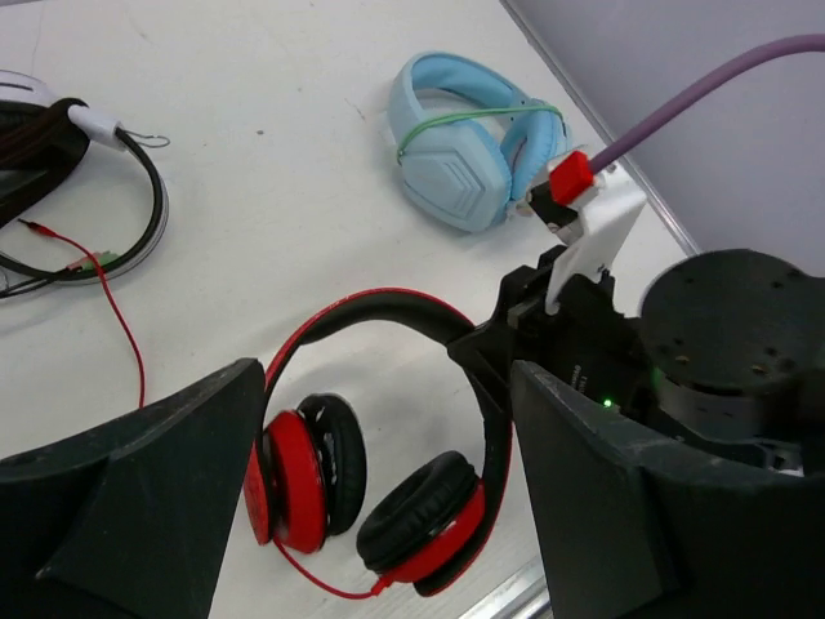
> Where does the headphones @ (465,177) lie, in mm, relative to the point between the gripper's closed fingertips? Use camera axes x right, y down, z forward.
(63, -142, 313)
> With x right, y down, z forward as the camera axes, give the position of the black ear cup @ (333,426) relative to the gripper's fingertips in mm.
(-36, 49, 149)
